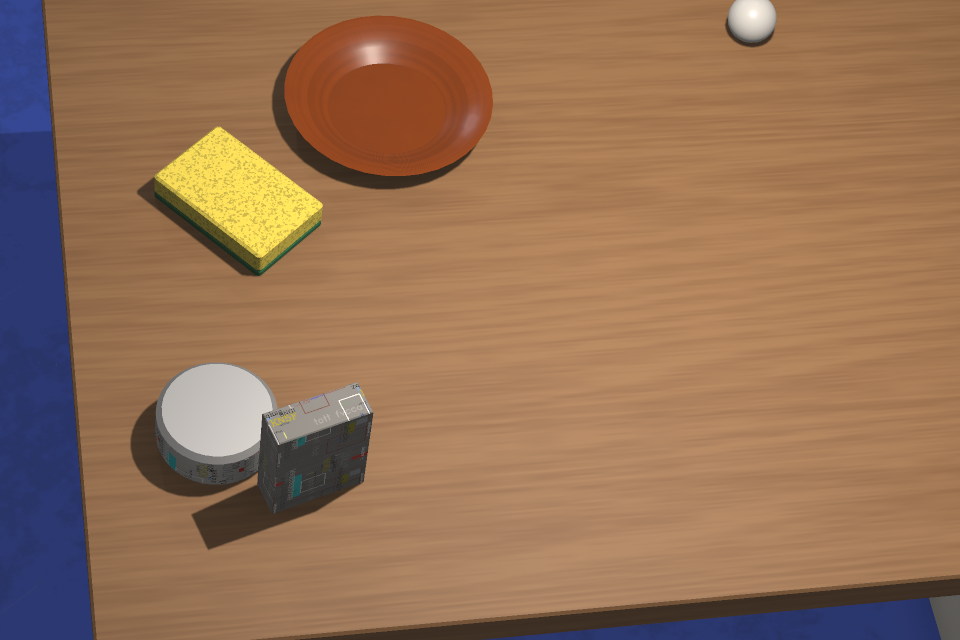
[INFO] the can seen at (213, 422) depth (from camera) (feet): 5.5
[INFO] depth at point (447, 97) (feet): 6.3
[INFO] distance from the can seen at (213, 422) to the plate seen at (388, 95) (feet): 1.2
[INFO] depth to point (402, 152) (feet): 6.2
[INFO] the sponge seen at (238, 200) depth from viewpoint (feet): 5.9
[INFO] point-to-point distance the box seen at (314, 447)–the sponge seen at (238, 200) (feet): 0.8
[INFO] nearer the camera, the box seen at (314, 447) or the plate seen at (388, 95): box
